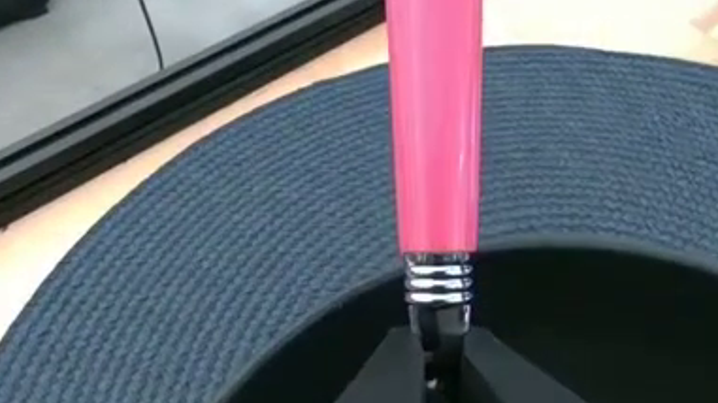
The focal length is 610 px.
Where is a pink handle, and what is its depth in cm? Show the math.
Position in the image: (430, 78)
Endpoints: (391, 75), (481, 75)
Size in the image = 481 − 391 = 90 px
Actual size ≈ 1.4 cm
Depth = focal length × actual size ÷ size in the image = 610 × 1.4 ÷ 90 = 9.5 cm
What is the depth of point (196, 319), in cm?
20.1
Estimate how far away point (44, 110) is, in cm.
166.7
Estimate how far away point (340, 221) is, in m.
0.225
